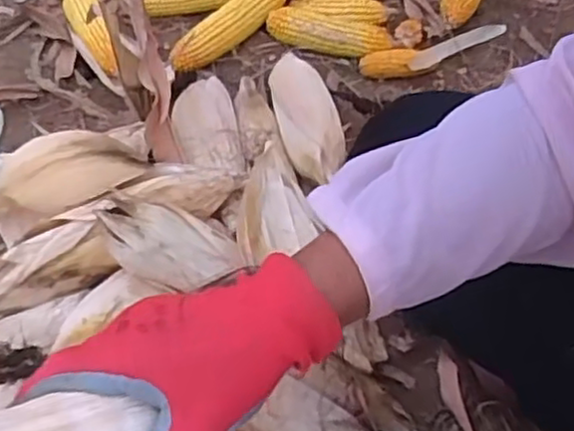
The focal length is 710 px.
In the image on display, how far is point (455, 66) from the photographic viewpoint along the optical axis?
3.377 ft

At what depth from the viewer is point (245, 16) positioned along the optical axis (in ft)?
3.388

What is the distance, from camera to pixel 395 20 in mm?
1051

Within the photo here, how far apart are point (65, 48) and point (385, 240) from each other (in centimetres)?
82.8

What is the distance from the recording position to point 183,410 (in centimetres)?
32.6

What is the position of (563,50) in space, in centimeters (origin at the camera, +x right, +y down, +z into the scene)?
(15.8, -9.5, 40.6)

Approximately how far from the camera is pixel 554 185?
0.394 m

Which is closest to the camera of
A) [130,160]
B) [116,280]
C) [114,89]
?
[116,280]

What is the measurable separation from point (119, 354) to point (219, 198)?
45.4cm

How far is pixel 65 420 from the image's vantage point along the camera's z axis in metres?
0.320

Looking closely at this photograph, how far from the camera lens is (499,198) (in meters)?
0.389

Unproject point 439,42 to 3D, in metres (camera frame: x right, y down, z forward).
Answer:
(0.225, -0.256, 1.036)

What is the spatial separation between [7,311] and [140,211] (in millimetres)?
165

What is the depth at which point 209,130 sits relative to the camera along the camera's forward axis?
0.848 m

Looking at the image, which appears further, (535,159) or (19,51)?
(19,51)

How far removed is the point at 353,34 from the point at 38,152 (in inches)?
19.94

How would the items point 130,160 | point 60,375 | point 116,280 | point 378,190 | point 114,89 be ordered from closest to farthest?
1. point 60,375
2. point 378,190
3. point 116,280
4. point 130,160
5. point 114,89

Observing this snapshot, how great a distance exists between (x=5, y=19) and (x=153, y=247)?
63.1cm

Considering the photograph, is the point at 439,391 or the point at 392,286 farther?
the point at 439,391

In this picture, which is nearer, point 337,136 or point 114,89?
point 337,136

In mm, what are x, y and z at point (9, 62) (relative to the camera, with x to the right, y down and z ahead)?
(-426, -235, 1050)

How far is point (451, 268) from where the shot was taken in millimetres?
390

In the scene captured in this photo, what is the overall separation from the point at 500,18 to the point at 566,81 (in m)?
0.739
